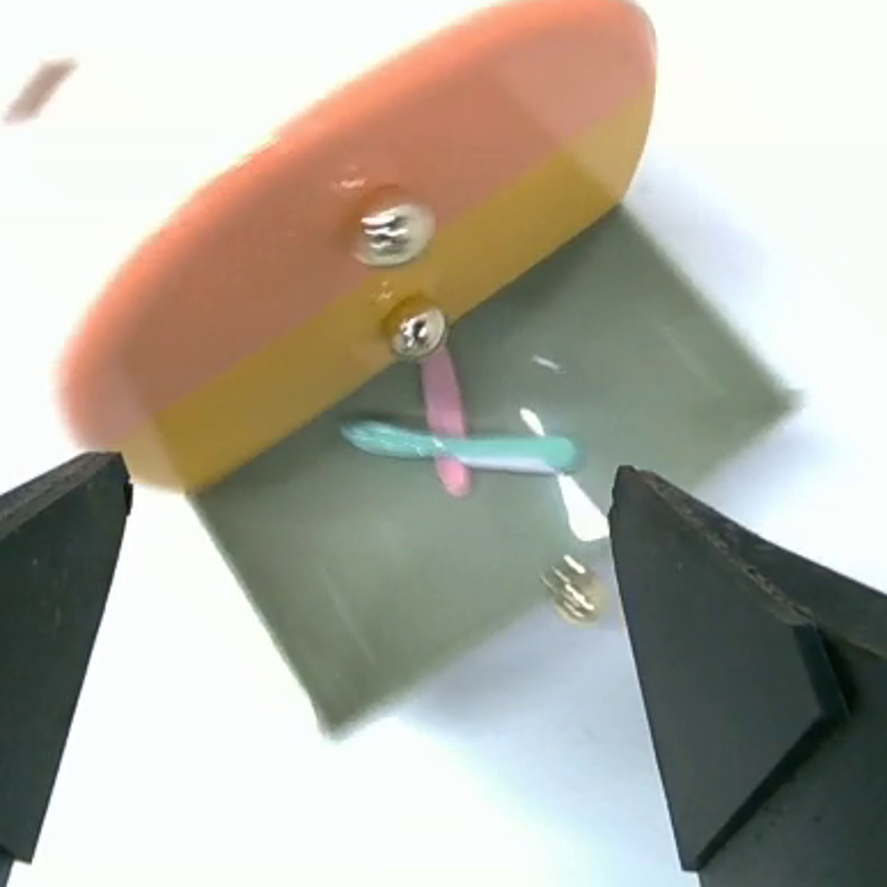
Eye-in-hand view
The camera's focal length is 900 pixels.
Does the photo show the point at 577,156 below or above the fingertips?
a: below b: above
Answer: b
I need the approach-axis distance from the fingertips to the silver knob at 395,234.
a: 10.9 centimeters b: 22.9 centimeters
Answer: a
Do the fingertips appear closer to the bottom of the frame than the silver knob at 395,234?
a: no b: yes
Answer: b
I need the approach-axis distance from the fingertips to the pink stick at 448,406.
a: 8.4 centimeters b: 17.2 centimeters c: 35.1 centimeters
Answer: b
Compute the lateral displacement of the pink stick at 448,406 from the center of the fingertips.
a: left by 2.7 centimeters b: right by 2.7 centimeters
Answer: b
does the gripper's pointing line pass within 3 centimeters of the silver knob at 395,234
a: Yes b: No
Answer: b
